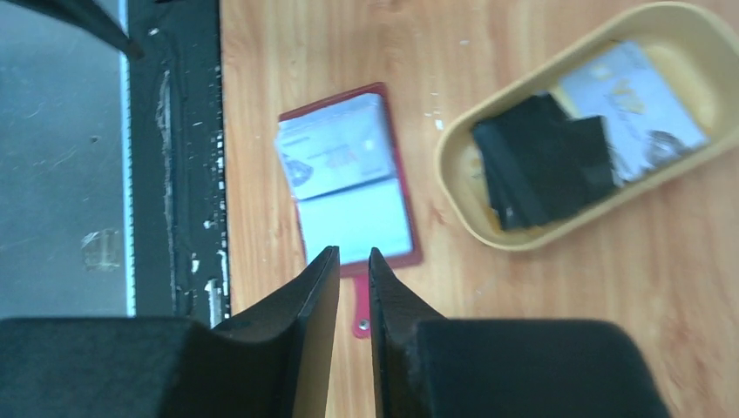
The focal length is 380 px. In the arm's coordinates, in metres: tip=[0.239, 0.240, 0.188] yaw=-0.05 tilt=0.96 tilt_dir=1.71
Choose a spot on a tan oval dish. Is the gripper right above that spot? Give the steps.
Tan oval dish: at (686, 39)
Going straight down, the gripper lands at: (410, 244)
Offset right in the picture ≈ 0.188 m
Offset up in the picture ≈ 0.138 m
Picture right, in the arm's axes = (cos(yaw), sin(yaw)) = (cos(-0.05), sin(-0.05)) = (0.999, -0.050)
Picture up, in the arm's axes = (-sin(yaw), cos(yaw)) = (0.050, 0.999)
Move = offset right × picture right + offset up × picture up = 0.188 × (0.999, -0.050) + 0.138 × (0.050, 0.999) = (0.195, 0.128) m
Goal = tip + move = (0.239, 0.240) + (0.195, 0.128) = (0.434, 0.368) m
Distance to move = √(0.195² + 0.128²) = 0.233 m
Lined up (within 0.02 m)? 0.233 ≥ 0.02, so no
